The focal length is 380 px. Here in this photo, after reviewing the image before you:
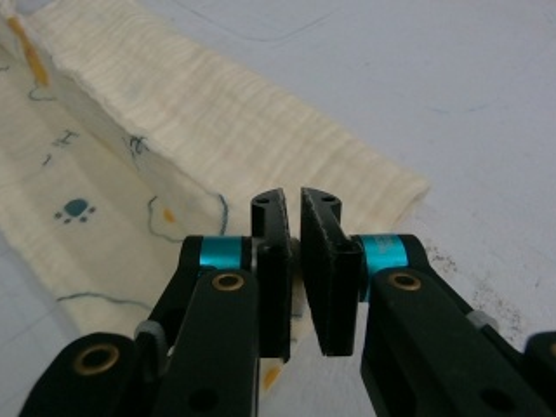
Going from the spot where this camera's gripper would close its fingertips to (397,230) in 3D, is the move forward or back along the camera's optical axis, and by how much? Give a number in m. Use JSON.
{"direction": "forward", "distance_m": 0.063}

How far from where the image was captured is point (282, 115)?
0.211m

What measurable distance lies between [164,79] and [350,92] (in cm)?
11.4

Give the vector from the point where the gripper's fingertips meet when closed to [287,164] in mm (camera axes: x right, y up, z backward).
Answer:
(3, 29, -81)

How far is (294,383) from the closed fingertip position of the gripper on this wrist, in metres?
0.059

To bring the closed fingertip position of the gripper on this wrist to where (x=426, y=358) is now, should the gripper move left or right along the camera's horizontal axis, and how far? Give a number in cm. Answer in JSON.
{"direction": "right", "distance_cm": 1.9}

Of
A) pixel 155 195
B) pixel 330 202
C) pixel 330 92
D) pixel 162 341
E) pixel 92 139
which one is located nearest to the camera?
pixel 162 341

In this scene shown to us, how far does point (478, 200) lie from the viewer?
0.188m

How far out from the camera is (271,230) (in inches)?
3.35

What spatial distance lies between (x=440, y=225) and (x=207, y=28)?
209 millimetres

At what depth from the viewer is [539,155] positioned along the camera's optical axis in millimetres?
209

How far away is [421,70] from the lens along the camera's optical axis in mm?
251

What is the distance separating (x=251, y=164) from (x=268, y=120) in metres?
0.031

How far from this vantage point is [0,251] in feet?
0.515

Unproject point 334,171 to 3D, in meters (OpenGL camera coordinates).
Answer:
(0.028, 0.019, -0.192)

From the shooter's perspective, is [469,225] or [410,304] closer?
[410,304]

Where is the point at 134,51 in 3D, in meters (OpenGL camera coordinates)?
(-0.094, 0.103, -0.241)

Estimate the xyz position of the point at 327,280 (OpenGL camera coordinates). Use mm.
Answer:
(10, -15, -77)

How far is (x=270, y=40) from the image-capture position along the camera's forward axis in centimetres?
26.4

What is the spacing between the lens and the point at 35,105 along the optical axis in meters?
0.214

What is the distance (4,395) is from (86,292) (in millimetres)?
43

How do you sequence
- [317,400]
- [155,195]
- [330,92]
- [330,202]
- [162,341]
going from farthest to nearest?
1. [330,92]
2. [155,195]
3. [317,400]
4. [330,202]
5. [162,341]

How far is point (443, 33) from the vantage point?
27.9cm

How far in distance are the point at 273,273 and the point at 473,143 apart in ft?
0.588

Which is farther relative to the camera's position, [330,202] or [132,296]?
[132,296]

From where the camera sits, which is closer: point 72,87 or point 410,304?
point 410,304

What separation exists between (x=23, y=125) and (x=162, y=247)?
120 millimetres
